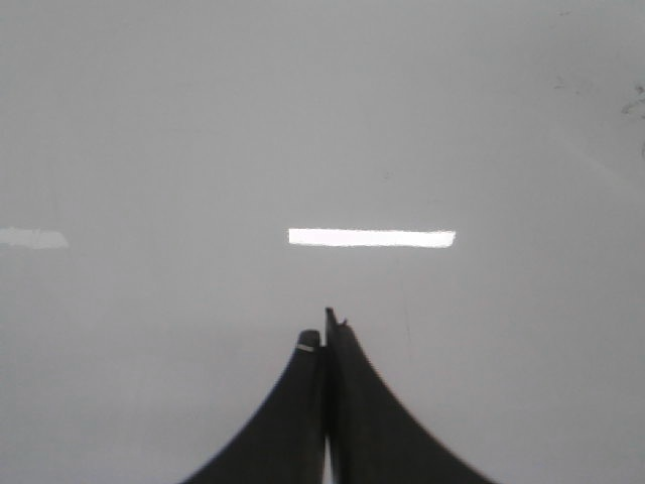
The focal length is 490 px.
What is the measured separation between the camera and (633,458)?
34.2 centimetres

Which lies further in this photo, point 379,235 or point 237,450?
point 379,235

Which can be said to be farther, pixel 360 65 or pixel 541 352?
pixel 360 65

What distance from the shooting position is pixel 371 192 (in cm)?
36.3

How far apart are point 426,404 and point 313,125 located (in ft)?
0.708

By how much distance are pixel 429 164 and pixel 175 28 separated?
0.217 meters

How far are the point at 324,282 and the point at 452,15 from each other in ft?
0.731

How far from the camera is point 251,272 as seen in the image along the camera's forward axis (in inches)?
14.10

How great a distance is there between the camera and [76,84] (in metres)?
0.376

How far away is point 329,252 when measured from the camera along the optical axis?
359 millimetres

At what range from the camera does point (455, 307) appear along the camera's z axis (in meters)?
0.353

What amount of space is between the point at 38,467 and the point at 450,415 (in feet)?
0.952

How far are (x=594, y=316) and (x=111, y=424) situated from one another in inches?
13.66

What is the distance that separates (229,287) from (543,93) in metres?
0.272

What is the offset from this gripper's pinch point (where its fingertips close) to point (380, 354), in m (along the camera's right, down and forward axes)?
(0.040, 0.056, 0.235)

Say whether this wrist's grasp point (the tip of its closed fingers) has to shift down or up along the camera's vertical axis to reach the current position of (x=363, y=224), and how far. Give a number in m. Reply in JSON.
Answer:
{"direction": "up", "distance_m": 0.036}

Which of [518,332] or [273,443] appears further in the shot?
[518,332]

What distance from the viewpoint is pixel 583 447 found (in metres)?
0.343

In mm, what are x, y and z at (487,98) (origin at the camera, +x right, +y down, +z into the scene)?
(124, -98, 370)

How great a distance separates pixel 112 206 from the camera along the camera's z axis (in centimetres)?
36.5

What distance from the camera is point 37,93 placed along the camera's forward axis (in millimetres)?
376

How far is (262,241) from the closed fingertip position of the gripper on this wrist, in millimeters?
249

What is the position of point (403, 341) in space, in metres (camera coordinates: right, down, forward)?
(0.059, 0.078, 0.352)

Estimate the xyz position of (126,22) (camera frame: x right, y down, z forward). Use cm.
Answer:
(-14.7, -15.8, 38.0)

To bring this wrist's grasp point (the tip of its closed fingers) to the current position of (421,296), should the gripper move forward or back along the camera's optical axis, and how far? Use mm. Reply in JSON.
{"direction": "forward", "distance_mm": 238}
